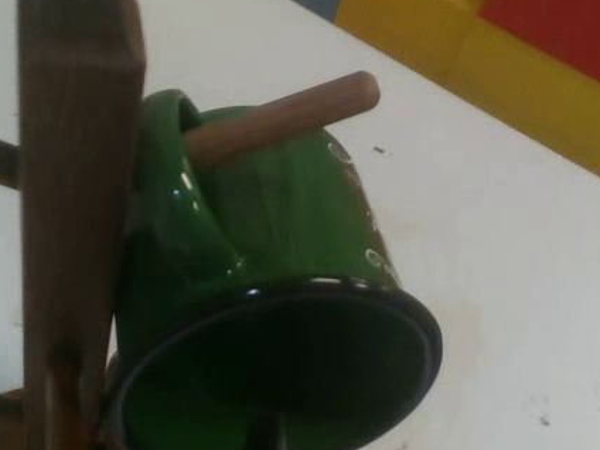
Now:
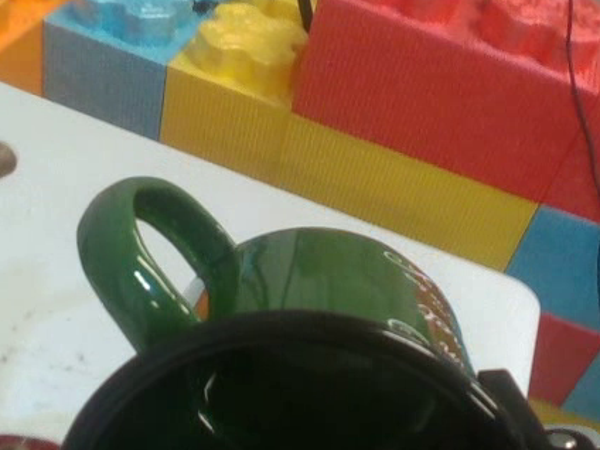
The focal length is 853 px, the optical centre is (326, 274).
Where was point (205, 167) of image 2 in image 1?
[397, 68]
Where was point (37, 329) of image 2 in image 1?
hidden
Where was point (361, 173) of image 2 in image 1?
[538, 90]
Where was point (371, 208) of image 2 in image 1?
[540, 129]
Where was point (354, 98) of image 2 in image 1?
[550, 9]
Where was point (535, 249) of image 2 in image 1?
out of view
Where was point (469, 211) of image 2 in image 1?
out of view
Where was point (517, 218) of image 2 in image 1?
out of view
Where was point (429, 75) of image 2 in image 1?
out of view
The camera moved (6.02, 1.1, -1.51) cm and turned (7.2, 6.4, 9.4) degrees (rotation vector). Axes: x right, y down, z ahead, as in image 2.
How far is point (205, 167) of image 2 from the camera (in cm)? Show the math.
Match in image 1: (397, 68)
Lens distortion: small
With the camera's turn undone = (397, 68) rotated by (-7.2, -6.4, -9.4) degrees = (276, 178)
Parallax in x = 276 − 205 = 71 px
Pixels from centre = 276 − 326 = -50 px
Depth = (focal length × move right − pixels from centre × move ahead) ÷ parallax = (853 × 6.02 − (-50) × (-1.51)) ÷ 71 = (5135.06 − 75.5) ÷ 71 = 5059.56 ÷ 71 = 71.3 cm
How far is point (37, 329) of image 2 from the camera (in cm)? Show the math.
Match in image 1: hidden, so can't triangulate
Depth ≈ 55.5 cm
